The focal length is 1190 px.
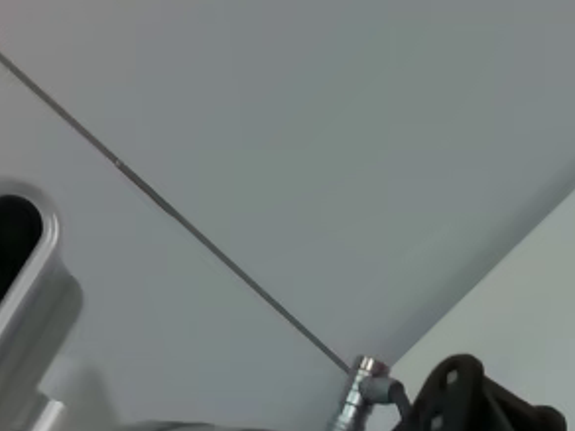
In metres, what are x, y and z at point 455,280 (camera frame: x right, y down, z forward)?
(0.108, 0.042, 0.759)

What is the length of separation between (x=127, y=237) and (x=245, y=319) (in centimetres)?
9.0

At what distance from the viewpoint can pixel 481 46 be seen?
2.340ft

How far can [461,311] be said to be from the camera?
0.741 metres

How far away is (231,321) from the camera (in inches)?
28.99

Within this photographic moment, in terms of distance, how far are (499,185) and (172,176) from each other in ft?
0.672

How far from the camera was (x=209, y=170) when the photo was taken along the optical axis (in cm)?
70.3

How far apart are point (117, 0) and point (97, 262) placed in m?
0.151

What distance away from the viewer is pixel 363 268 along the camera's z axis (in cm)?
74.4

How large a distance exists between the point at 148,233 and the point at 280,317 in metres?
0.099

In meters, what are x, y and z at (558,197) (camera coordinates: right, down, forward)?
(0.174, -0.012, 0.757)

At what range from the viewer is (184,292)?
72.4cm

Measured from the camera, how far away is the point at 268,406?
2.493ft

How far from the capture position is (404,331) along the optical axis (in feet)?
2.504

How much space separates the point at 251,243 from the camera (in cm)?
72.3

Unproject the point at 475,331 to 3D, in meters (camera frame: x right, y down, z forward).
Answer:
(0.114, 0.071, 0.714)
